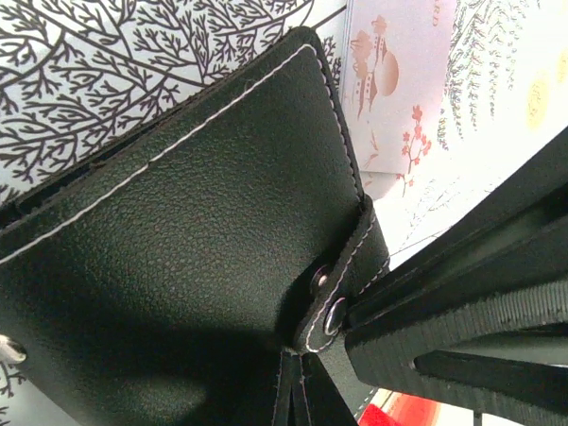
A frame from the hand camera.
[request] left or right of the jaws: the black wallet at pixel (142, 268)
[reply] Left.
